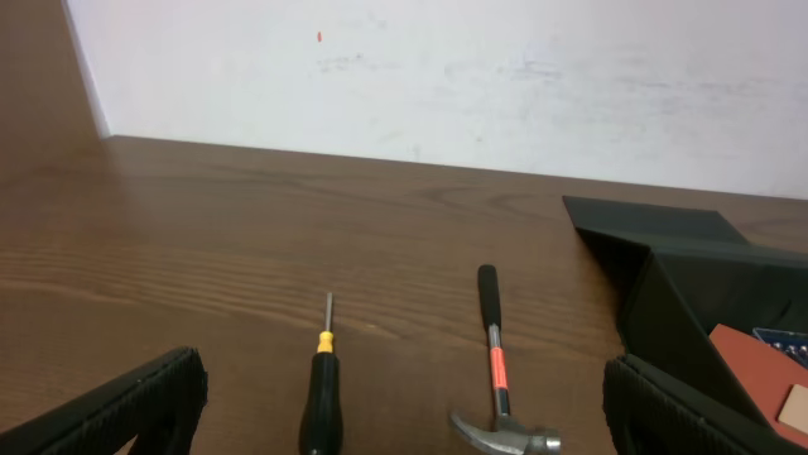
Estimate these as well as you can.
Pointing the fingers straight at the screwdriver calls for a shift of 50 mm to the left and 138 mm down.
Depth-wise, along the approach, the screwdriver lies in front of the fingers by 95 mm.
